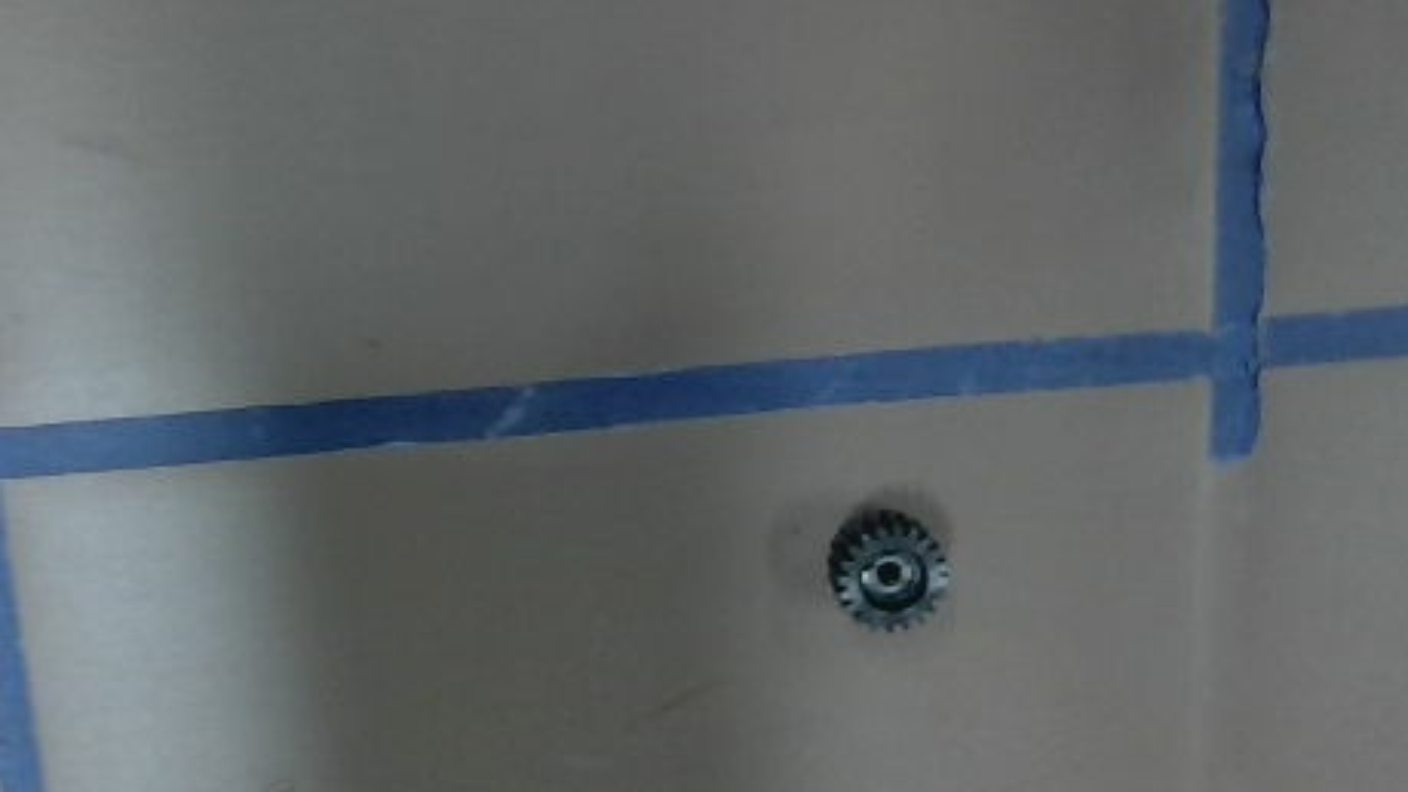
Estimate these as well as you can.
(1) Please work out how wide the bearing gear is. Give it in centimeters.
Solution: I'd say 2.3 centimetres.
